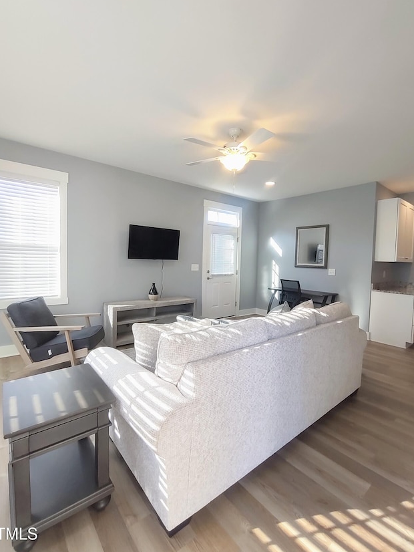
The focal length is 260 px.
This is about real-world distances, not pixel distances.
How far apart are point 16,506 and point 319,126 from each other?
3326 millimetres

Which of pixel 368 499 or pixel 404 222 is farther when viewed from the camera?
pixel 404 222

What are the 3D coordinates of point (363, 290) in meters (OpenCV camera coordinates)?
(2.61, 0.24, 4.35)

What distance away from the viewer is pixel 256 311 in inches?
241

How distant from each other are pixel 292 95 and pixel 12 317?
3211mm

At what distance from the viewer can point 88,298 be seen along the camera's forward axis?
3711 millimetres

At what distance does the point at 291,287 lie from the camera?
15.5ft

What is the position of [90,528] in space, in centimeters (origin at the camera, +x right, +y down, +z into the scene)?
(-56, 121, 126)

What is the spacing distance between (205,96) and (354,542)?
290cm

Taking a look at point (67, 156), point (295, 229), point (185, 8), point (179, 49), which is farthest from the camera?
point (295, 229)

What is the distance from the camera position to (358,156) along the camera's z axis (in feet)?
10.5

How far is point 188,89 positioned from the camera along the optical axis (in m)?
2.00

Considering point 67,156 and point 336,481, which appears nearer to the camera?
point 336,481

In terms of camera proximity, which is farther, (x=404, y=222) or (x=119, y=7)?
(x=404, y=222)

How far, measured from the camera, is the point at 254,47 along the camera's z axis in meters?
1.59

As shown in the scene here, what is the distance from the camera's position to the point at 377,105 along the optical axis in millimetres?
2133

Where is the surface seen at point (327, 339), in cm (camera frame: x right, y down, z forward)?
(92, 49, 200)

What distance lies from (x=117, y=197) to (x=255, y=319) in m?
3.09

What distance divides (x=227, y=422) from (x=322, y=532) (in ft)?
2.24

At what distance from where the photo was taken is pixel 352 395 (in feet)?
8.32

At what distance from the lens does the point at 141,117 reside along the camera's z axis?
2426 mm

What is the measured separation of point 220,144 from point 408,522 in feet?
10.7

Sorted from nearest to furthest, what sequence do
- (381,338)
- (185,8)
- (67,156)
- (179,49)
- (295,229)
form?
(185,8), (179,49), (67,156), (381,338), (295,229)
